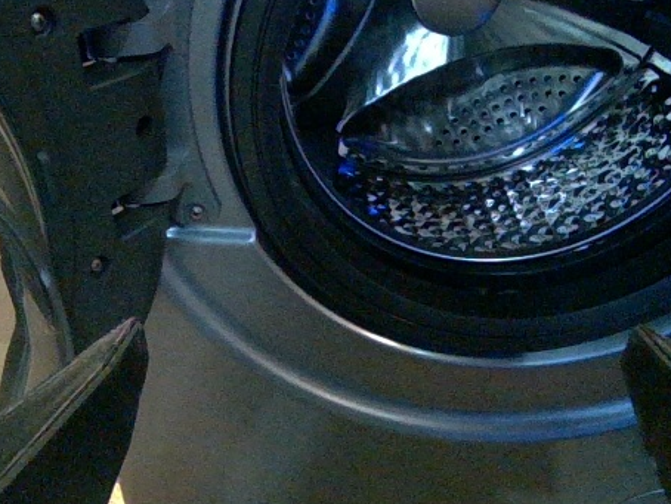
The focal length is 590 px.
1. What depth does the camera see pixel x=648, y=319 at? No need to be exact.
17 inches.
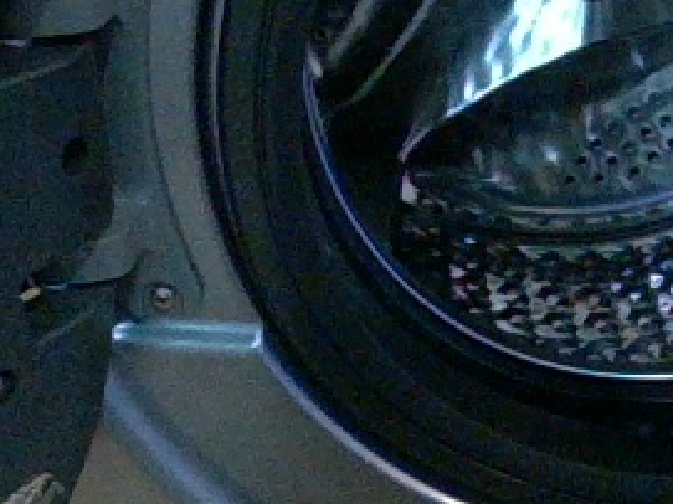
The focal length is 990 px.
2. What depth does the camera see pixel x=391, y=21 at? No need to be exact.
30 inches.
